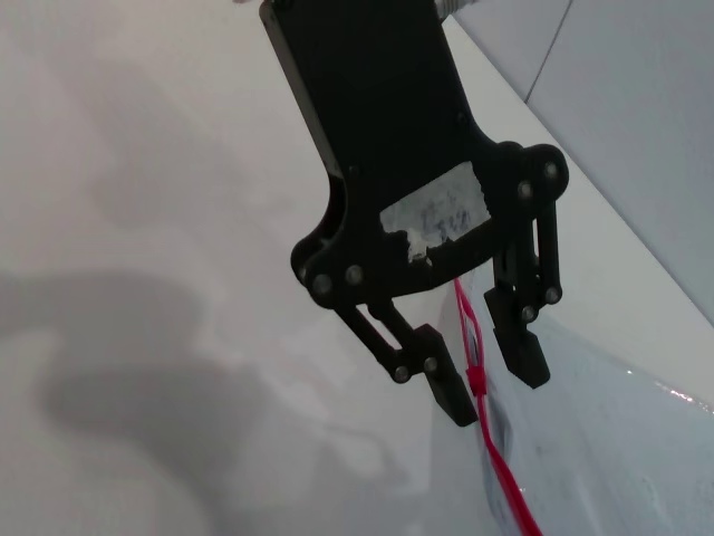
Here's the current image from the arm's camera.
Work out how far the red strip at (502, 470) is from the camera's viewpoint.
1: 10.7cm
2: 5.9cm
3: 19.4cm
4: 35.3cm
4
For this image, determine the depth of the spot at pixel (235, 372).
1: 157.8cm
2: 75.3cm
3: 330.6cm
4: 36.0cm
4
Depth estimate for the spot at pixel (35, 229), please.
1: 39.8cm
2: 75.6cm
1
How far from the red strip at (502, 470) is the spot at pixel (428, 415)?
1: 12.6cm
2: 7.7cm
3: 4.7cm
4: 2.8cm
3
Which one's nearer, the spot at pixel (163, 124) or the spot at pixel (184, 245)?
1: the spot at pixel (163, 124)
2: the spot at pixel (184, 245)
2
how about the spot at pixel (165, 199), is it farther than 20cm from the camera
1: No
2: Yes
2
